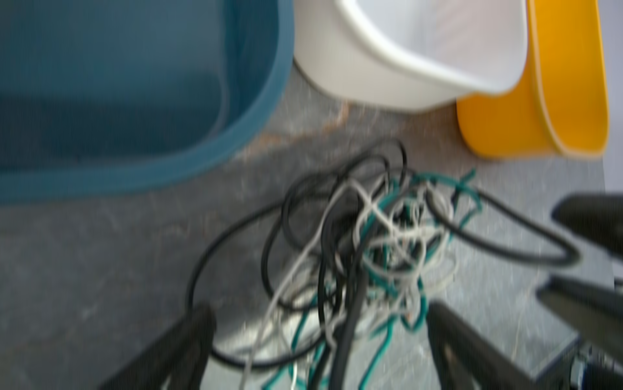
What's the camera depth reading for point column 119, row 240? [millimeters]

101

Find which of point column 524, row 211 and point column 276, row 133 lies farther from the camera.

point column 524, row 211

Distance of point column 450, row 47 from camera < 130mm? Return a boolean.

False

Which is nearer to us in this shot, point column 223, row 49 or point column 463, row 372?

point column 463, row 372

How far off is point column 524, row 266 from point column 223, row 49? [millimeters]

371

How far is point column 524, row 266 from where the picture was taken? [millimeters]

265

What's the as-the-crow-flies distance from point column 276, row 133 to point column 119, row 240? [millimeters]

93

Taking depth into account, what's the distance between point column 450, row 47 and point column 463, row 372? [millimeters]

214

